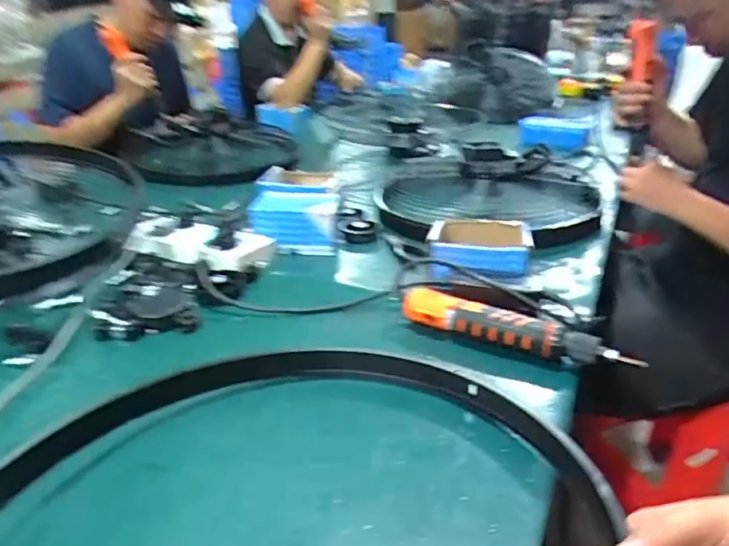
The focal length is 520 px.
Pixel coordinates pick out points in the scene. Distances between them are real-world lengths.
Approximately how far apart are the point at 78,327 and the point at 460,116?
121.6cm

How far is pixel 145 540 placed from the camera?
1.314 feet

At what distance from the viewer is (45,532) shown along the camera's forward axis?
1.313 ft

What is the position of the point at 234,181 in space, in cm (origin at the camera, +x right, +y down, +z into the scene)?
(-29.5, -20.8, 121.9)

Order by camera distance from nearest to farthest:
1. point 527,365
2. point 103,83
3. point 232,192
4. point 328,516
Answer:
point 328,516, point 527,365, point 232,192, point 103,83

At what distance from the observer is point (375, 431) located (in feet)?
1.567

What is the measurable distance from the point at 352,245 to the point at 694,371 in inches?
23.93

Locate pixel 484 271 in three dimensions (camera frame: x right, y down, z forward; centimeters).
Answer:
(15.6, -0.1, 67.1)

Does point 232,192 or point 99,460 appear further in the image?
point 232,192

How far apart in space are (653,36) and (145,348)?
34.81 inches

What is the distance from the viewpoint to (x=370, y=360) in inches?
21.76

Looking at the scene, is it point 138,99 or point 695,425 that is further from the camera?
point 138,99

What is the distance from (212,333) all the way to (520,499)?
0.409 meters

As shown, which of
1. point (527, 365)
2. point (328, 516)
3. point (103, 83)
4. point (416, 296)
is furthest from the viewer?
point (103, 83)

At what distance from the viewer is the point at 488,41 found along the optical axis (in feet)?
6.324

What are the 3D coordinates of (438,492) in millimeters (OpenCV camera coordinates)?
(61, 179, 417)

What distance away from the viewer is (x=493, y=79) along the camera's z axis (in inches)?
72.16

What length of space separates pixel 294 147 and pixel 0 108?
5.697 feet

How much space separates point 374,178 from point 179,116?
2.355ft

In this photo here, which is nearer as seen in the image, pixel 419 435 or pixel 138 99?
pixel 419 435

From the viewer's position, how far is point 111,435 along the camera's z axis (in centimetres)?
47.9

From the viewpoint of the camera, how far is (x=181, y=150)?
1.335 meters

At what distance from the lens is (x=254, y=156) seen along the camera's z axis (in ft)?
4.550
